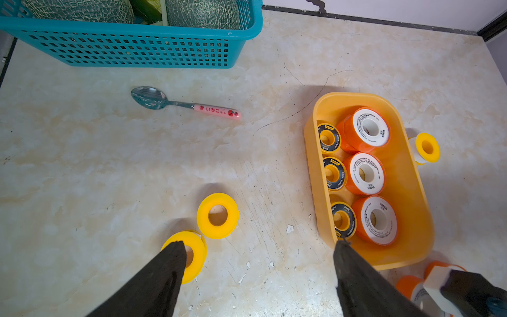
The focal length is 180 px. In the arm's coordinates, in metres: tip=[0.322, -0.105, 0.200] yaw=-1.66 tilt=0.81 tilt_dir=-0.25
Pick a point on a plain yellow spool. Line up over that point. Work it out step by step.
Plain yellow spool: pixel (214, 231)
Going straight down, the gripper lands at: (235, 229)
Offset right in the picture ≈ -0.031 m
Offset up in the picture ≈ -0.001 m
Picture right, in the arm's axes = (cos(yaw), sin(yaw)) = (cos(-1.66), sin(-1.66)) = (-0.089, -0.996)
Picture up, in the arm's axes = (-sin(yaw), cos(yaw)) = (0.996, -0.089)
Move = offset right × picture right + offset up × picture up = -0.031 × (-0.089, -0.996) + (-0.001) × (0.996, -0.089) = (0.002, 0.031) m
Target = tip + move = (0.322, -0.105) + (0.002, 0.031) = (0.324, -0.074) m
Length of the move = √(0.002² + 0.031²) = 0.031 m
Lined up already (within 0.02 m)? 0.031 ≥ 0.02, so no
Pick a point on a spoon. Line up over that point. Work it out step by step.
Spoon: pixel (146, 96)
Going straight down, the gripper lands at: (235, 229)
Offset right in the picture ≈ -0.148 m
Offset up in the picture ≈ 0.187 m
Picture right, in the arm's axes = (cos(yaw), sin(yaw)) = (cos(-1.66), sin(-1.66)) = (-0.089, -0.996)
Picture up, in the arm's axes = (-sin(yaw), cos(yaw)) = (0.996, -0.089)
Move = offset right × picture right + offset up × picture up = -0.148 × (-0.089, -0.996) + 0.187 × (0.996, -0.089) = (0.199, 0.131) m
Target = tip + move = (0.322, -0.105) + (0.199, 0.131) = (0.521, 0.026) m
Length of the move = √(0.199² + 0.131²) = 0.238 m
Lined up already (within 0.02 m)? 0.238 ≥ 0.02, so no
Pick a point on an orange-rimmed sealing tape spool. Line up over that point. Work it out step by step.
Orange-rimmed sealing tape spool: pixel (363, 129)
Going straight down, the gripper lands at: (235, 229)
Offset right in the picture ≈ 0.217 m
Offset up in the picture ≈ 0.154 m
Picture right, in the arm's axes = (cos(yaw), sin(yaw)) = (cos(-1.66), sin(-1.66)) = (-0.089, -0.996)
Picture up, in the arm's axes = (-sin(yaw), cos(yaw)) = (0.996, -0.089)
Move = offset right × picture right + offset up × picture up = 0.217 × (-0.089, -0.996) + 0.154 × (0.996, -0.089) = (0.134, -0.230) m
Target = tip + move = (0.322, -0.105) + (0.134, -0.230) = (0.456, -0.335) m
Length of the move = √(0.134² + (-0.230)²) = 0.266 m
Lined up already (within 0.02 m)? 0.266 ≥ 0.02, so no
